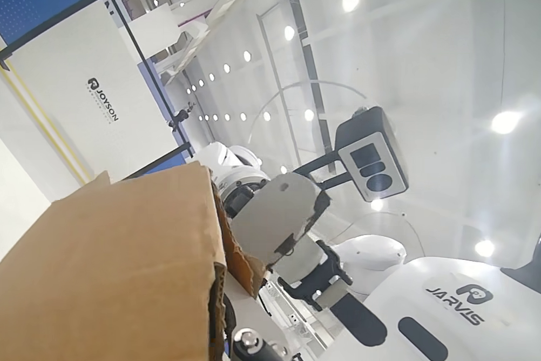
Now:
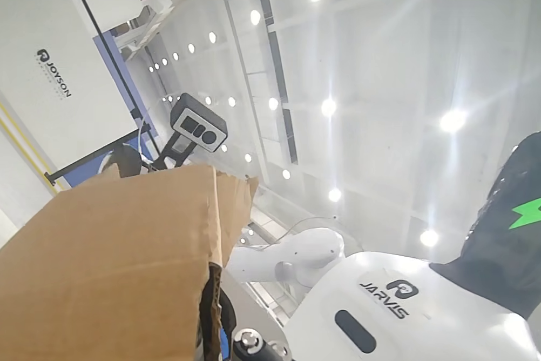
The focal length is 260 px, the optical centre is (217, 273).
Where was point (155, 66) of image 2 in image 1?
[192, 88]
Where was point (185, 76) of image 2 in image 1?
[220, 95]
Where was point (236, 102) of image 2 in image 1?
[271, 116]
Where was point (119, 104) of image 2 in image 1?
[161, 124]
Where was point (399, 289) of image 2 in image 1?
[471, 294]
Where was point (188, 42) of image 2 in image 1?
[223, 62]
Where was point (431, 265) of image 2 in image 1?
[502, 269]
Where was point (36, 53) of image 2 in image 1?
[87, 81]
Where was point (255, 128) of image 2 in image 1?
[290, 141]
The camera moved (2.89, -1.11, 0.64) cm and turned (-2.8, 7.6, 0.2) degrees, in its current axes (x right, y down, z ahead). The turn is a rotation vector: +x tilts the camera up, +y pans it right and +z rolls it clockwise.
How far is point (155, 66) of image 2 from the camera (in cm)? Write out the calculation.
In image 1: (192, 88)
Lens distortion: too large to triangulate
Depth ~ 658.1 cm
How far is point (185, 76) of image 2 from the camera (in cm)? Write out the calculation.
In image 1: (220, 95)
Lens distortion: too large to triangulate
Depth ~ 665.3 cm
